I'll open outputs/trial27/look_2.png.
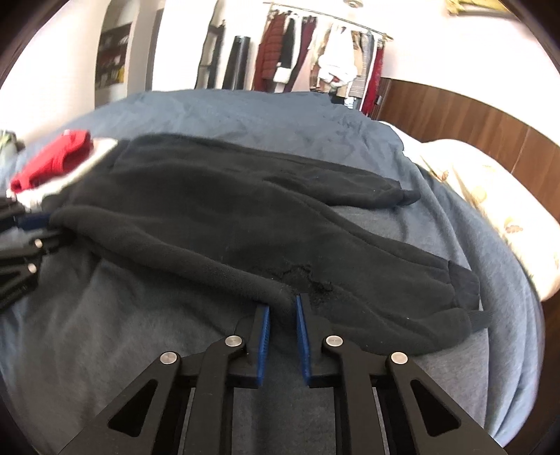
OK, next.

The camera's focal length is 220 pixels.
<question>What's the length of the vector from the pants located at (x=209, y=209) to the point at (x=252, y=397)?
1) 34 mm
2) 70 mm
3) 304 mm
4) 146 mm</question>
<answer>4</answer>
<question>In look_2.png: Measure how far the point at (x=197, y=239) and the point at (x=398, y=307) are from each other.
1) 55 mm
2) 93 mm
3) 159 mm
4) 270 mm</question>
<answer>3</answer>
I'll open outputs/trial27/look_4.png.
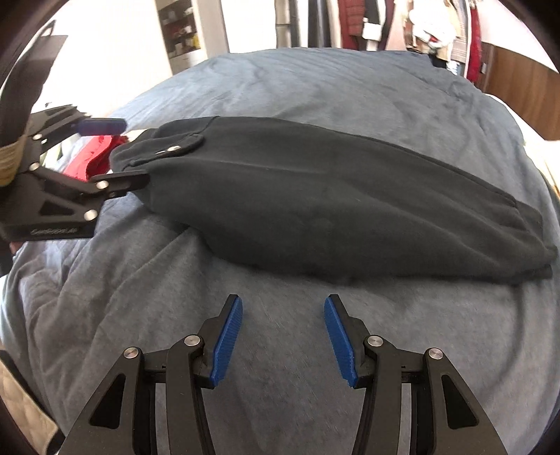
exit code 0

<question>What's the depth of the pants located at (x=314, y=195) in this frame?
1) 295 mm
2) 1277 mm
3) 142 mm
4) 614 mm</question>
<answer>3</answer>
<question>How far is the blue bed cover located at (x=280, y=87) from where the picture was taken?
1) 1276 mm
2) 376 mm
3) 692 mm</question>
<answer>2</answer>
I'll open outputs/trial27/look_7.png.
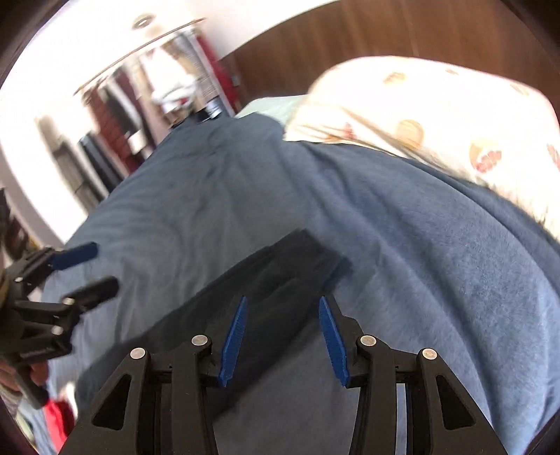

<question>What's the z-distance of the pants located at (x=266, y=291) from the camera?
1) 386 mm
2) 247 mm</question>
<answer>2</answer>
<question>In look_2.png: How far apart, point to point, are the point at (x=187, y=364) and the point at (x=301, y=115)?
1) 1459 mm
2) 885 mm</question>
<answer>2</answer>
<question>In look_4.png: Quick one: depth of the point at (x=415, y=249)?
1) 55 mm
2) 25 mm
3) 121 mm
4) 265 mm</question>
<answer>3</answer>
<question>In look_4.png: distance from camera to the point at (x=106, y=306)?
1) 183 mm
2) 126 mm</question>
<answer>2</answer>
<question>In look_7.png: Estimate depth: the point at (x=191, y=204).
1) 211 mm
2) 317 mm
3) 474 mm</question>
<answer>3</answer>
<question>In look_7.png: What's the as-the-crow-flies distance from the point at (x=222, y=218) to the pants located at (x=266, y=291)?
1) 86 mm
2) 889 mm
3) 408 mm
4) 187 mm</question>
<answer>4</answer>
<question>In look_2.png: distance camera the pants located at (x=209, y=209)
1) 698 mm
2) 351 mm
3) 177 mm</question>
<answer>3</answer>
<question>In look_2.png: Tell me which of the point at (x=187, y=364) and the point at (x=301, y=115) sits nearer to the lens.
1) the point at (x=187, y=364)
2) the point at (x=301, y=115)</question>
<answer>1</answer>
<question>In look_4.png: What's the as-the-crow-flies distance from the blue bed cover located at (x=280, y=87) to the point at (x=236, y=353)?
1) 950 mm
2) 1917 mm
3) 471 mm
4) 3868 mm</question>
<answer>3</answer>
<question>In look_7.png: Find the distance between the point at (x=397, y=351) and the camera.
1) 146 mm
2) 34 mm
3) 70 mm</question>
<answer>3</answer>
